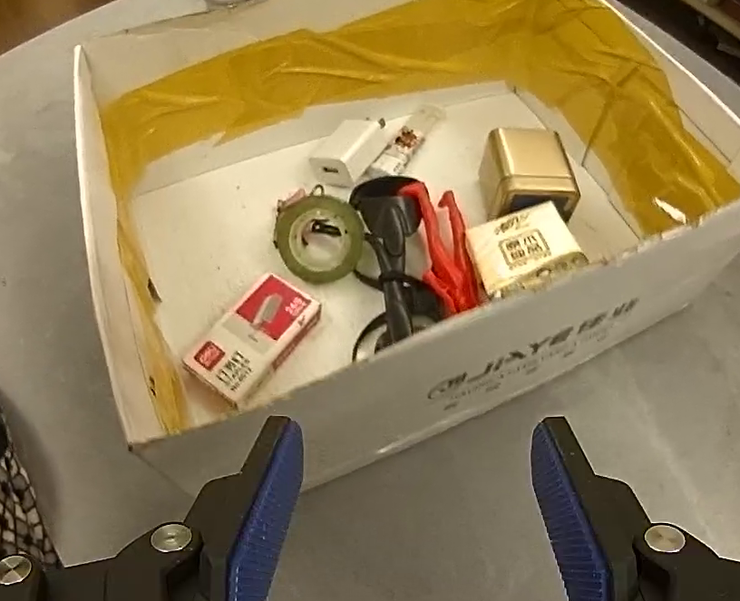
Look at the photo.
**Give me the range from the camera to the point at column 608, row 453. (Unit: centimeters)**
Looks like 26.7cm.

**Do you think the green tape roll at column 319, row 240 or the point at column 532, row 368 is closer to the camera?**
The point at column 532, row 368 is closer to the camera.

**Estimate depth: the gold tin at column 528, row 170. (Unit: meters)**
I'd say 0.304m.

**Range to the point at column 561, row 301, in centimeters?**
The camera is 18.3cm from the point at column 561, row 301.

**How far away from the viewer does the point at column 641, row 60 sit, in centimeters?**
Approximately 27.8cm.

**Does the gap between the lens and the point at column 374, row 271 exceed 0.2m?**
Yes.

